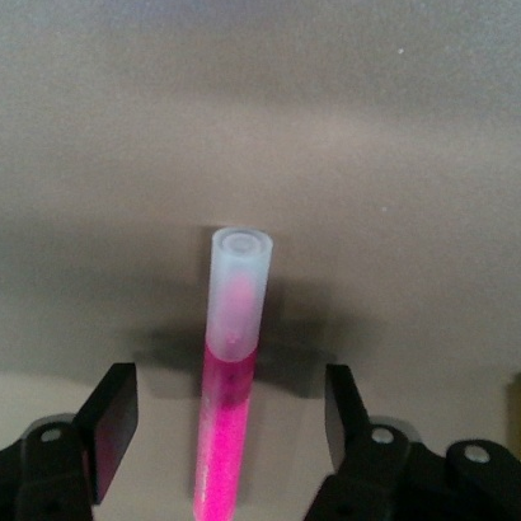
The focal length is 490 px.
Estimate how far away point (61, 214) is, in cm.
12.6
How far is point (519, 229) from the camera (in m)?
0.120
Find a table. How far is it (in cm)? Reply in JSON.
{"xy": [257, 78], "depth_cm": 10.5}
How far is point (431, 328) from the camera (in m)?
0.137
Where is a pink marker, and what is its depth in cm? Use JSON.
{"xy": [228, 399], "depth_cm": 14.4}
